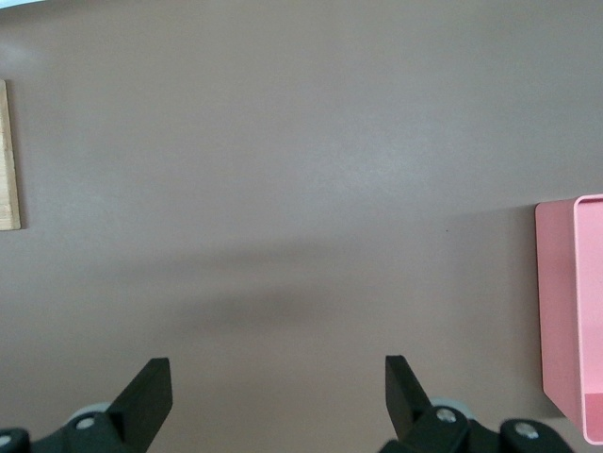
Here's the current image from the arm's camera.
camera-to-surface at column 272, row 392 distance (millimetres): 592
the surface at column 547, row 304 to the surface at column 531, row 200 dist (millimetres): 155
nearer the camera, the surface at column 547, row 304 or the surface at column 454, row 434: surface at column 454, row 434
the surface at column 398, row 307 z-depth (millimetres): 573
the surface at column 453, row 176 depth (millimetres): 555
depth to the surface at column 531, row 200 (millimetres): 550
the surface at column 132, row 147 range from camera (millimetres): 580
